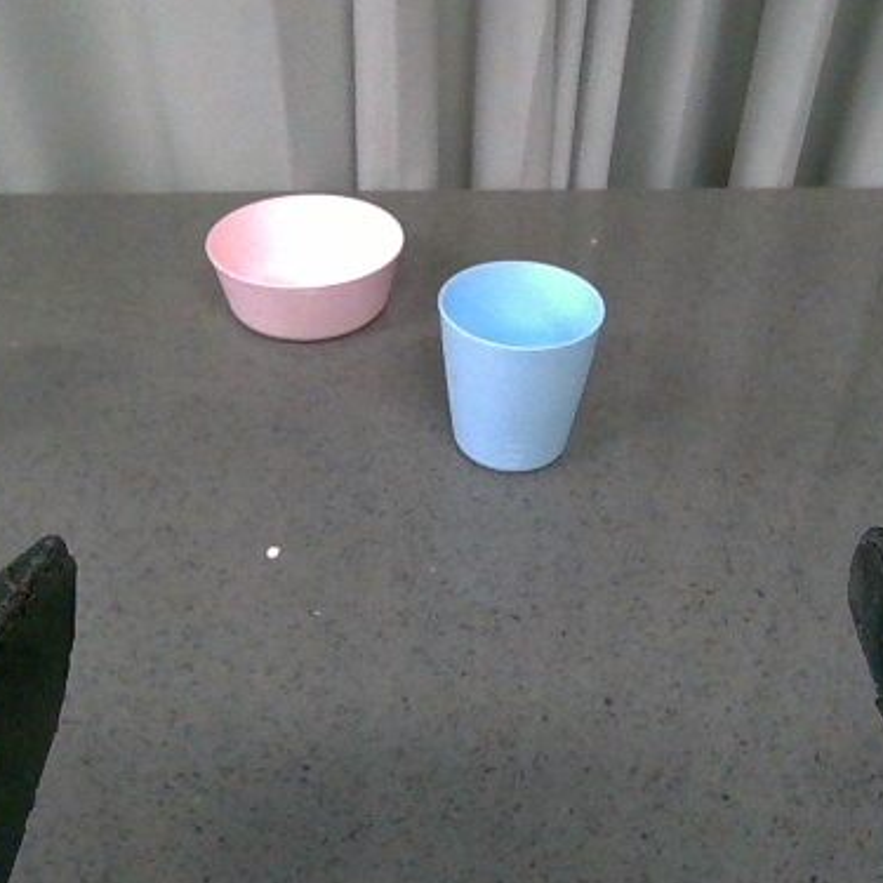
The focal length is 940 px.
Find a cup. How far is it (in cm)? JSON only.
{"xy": [519, 323], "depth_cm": 47.7}
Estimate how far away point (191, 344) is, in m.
0.563
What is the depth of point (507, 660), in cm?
36.9
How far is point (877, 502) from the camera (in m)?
0.444
